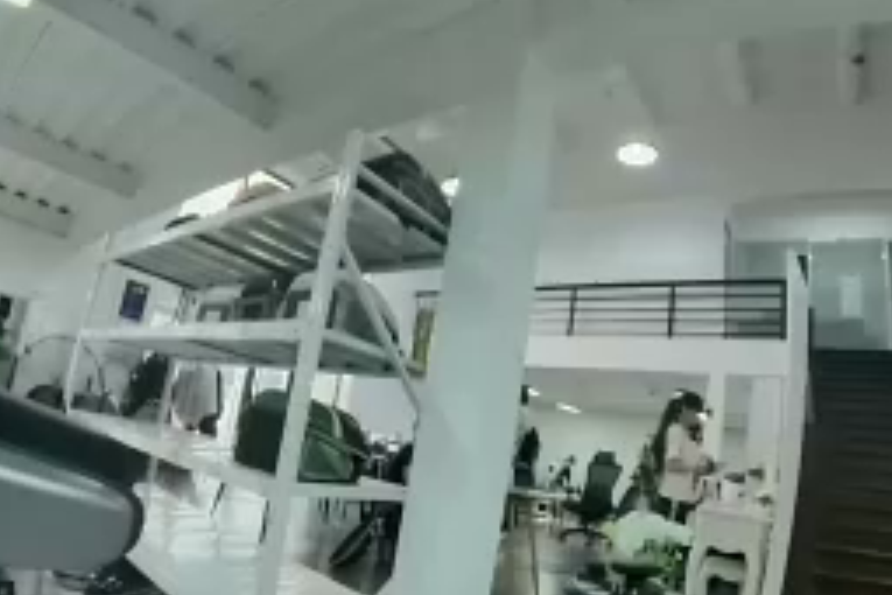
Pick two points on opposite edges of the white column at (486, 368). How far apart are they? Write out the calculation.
Real span ≈ 30.1 cm
Opposite edges: (433, 360), (523, 374)
Span in the image = √((523 - 433)² + (374 - 360)²) = 91 px
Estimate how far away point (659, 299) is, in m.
7.364
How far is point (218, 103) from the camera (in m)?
2.566
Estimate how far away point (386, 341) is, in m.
1.595
